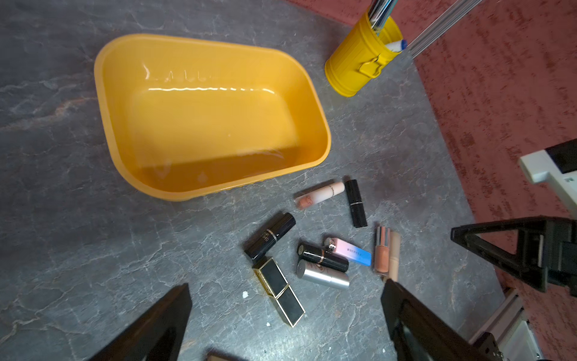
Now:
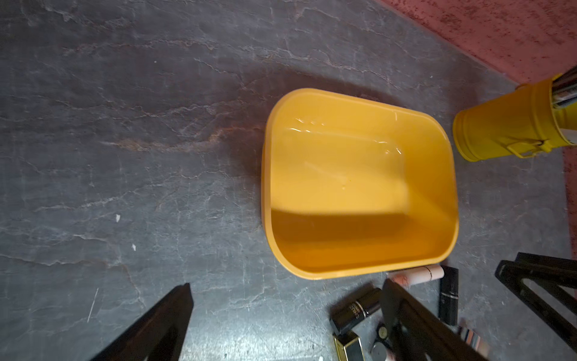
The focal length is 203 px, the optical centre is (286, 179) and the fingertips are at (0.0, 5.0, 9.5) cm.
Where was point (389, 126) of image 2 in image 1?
[252, 70]
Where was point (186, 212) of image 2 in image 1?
[38, 190]
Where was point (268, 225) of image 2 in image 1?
[122, 168]
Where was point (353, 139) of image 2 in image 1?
[228, 91]
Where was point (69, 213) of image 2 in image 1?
out of view
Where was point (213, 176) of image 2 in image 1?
[69, 148]
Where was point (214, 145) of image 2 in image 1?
[62, 118]
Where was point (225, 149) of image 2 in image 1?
[78, 120]
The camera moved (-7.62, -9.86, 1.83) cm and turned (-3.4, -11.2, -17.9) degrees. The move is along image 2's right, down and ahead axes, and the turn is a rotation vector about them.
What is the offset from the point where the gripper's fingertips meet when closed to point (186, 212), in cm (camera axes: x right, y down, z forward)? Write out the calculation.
Match in image 1: (38, 190)
Lens distortion: small
Without the rotation = (38, 190) rotated by (3.4, 11.2, 17.9) degrees = (125, 119)
Disparity in y = 119 - 212 = -93 px
Pixels from centre = 119 - 179 = -60 px
Depth = (focal length * move down - pixels from centre * move ahead) / disparity = (203 * (-9.86) - (-60) * 1.83) / (-93) = (-2001.58 - (-109.8)) / (-93) = -1891.78 / (-93) = 20.3 cm
Right of the camera = (x - centre x) * depth / focal length = (186 - 286) * 20.3 / 203 = -10.0 cm
Down from the camera = (y - centre y) * depth / focal length = (212 - 179) * 20.3 / 203 = 3.3 cm
Offset = (right, down, depth) - fingertips = (-10.0, 3.3, 20.3) - (0.0, 5.0, 9.5) = (-10.0, -1.7, 10.8) cm
Between the fingers? no
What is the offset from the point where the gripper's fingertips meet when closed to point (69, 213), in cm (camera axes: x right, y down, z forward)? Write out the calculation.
Match in image 1: out of view, so can't triangulate
Depth ≈ 17.5 cm
Right of the camera ≈ -18.8 cm
Down from the camera ≈ 2.8 cm
Offset = (right, down, depth) - fingertips = (-18.8, 2.8, 17.5) - (0.0, 5.0, 9.5) = (-18.8, -2.2, 8.0) cm
Between the fingers? no
